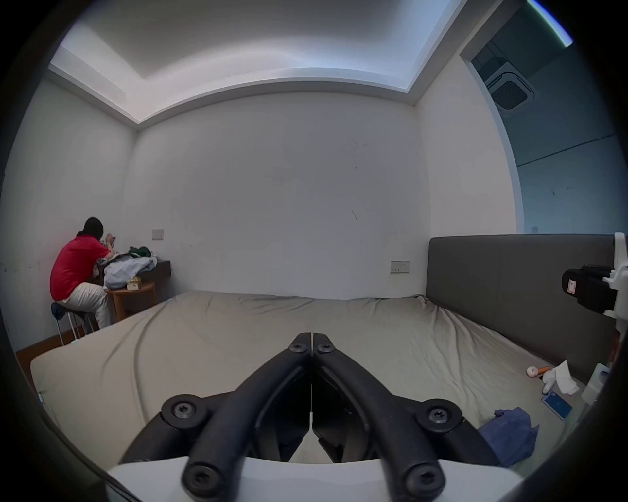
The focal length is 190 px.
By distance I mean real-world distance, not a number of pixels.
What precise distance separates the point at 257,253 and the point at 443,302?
4.675 ft

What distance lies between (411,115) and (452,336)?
1.89 meters

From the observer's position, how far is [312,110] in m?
1.33

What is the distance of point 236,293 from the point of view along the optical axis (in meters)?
1.39

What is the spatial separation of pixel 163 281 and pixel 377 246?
1835 mm

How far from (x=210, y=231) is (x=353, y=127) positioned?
1.49 m

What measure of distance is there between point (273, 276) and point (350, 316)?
0.65 meters

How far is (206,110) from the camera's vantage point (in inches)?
51.81

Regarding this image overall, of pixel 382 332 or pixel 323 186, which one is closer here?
pixel 382 332

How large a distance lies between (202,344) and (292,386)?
0.78 meters

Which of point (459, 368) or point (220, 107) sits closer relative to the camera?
point (459, 368)

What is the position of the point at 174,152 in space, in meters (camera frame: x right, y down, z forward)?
(-1.396, -0.990, 1.333)

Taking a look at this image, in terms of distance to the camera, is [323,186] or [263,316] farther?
[323,186]

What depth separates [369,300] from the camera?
1.34 metres

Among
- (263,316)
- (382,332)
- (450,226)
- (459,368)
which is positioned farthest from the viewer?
(450,226)

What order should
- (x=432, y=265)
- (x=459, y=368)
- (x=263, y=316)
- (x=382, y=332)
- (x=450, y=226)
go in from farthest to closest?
(x=432, y=265)
(x=450, y=226)
(x=263, y=316)
(x=382, y=332)
(x=459, y=368)

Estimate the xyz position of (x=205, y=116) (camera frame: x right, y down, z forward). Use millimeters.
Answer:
(-1088, -1354, 1320)

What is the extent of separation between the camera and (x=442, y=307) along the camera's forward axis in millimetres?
1092

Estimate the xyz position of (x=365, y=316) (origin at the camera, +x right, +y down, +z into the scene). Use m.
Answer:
(0.302, 0.385, 1.041)

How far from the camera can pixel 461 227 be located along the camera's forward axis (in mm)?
995

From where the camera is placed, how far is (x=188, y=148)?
1335 millimetres

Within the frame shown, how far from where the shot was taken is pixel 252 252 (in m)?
1.38

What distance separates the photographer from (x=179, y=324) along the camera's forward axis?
745mm
